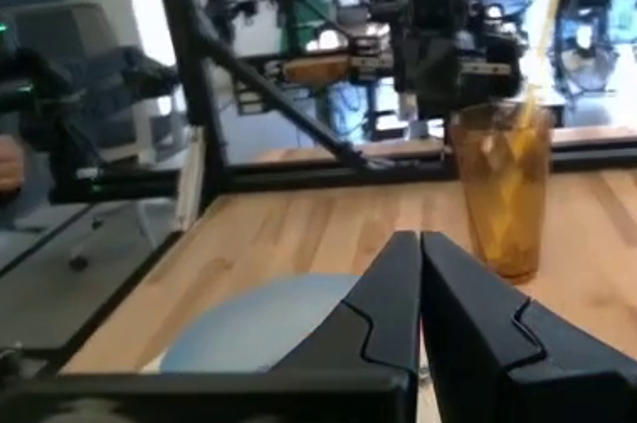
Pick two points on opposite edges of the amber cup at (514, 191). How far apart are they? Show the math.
True size ≈ 7.1 cm
Edge pixels: (465, 188), (545, 194)
Size in pixels = √((545 - 465)² + (194 - 188)²) = 80 px
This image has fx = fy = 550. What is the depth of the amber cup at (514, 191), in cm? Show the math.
Depth = focal length × true size / size in pixels = 550 × 7.1 / 80 = 48.8 cm
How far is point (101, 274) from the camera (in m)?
2.364
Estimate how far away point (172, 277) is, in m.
0.598
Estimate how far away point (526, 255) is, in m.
0.508
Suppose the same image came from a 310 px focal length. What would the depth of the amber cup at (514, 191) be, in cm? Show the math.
Depth = focal length × true size / size in pixels = 310 × 7.1 / 80 = 27.5 cm
